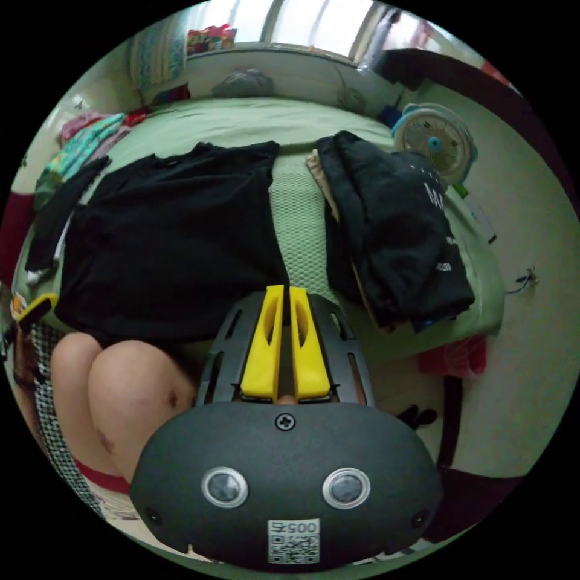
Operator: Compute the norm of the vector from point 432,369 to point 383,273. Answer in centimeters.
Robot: ~85.7 cm
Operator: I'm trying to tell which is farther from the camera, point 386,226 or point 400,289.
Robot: point 386,226
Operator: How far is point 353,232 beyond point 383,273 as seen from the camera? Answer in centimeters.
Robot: ~2.7 cm
